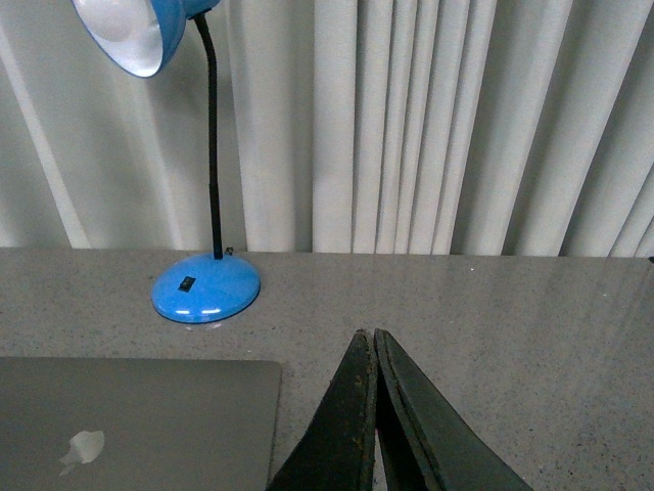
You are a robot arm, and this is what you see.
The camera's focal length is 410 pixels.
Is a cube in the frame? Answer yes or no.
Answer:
no
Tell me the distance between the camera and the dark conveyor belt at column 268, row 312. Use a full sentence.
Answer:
I can't spot any dark conveyor belt.
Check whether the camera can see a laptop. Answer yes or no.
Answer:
yes
